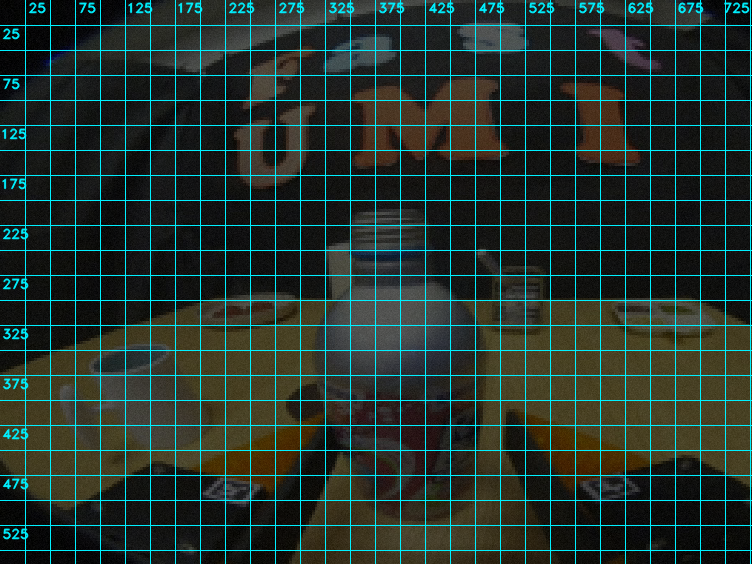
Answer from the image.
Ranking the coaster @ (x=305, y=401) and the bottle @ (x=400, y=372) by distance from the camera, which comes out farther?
I think the coaster.
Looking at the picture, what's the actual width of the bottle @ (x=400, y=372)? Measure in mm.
Roughly 65 millimetres.
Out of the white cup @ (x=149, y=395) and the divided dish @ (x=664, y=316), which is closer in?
The white cup, I think.
